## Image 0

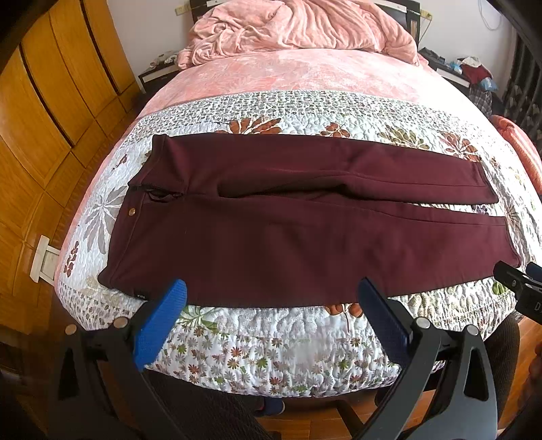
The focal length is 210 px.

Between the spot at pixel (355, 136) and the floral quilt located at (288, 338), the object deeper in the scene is the spot at pixel (355, 136).
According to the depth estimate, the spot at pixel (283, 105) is 49.8cm from the camera.
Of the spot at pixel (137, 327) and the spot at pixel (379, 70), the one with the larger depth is the spot at pixel (379, 70).
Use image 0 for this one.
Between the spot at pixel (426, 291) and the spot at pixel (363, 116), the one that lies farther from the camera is the spot at pixel (363, 116).
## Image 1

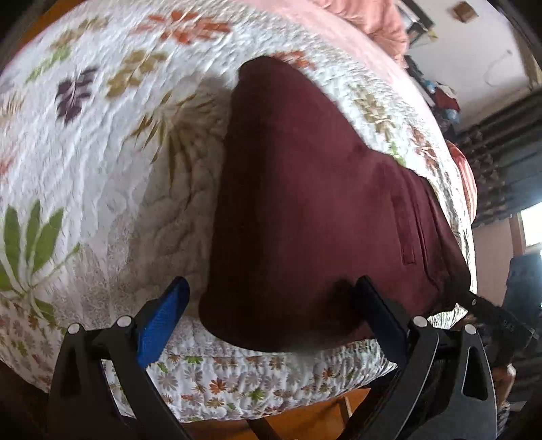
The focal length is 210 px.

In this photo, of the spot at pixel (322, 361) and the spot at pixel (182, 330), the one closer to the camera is the spot at pixel (182, 330).
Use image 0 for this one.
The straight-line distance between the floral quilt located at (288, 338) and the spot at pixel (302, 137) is 38.2cm.
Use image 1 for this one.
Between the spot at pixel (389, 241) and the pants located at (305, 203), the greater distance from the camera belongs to the spot at pixel (389, 241).
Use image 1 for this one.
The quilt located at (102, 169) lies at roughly 12.0cm from the camera.
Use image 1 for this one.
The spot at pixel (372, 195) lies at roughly 15.6cm from the camera.
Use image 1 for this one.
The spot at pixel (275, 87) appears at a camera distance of 12.6cm.
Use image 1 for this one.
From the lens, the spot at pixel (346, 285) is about 11.3cm away.
